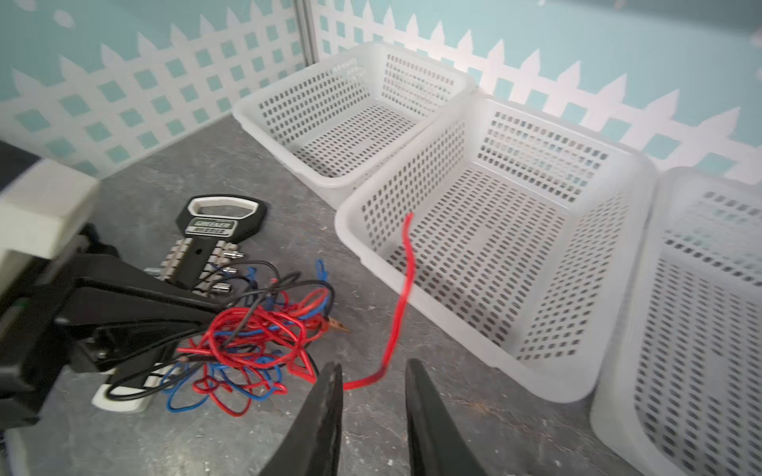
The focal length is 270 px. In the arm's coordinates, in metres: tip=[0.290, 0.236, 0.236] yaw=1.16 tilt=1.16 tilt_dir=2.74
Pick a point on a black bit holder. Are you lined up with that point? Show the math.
Black bit holder: pixel (219, 223)
Going straight down, the gripper lands at: (374, 433)
Offset right in the image ≈ -0.235 m
Offset up in the image ≈ 0.244 m
Image right, in the arm's axes = (cos(yaw), sin(yaw)) = (cos(1.16), sin(1.16)) = (0.399, 0.917)
Image up, in the arm's axes = (-sin(yaw), cos(yaw)) = (-0.917, 0.399)
Move = offset right × image right + offset up × image up = -0.235 × (0.399, 0.917) + 0.244 × (-0.917, 0.399) = (-0.318, -0.118) m
New position = tip + move = (0.290, 0.236) + (-0.318, -0.118) = (-0.028, 0.118) m
Distance to move = √((-0.318)² + (-0.118)²) = 0.339 m
Lined up (within 0.02 m)? 0.339 ≥ 0.02, so no
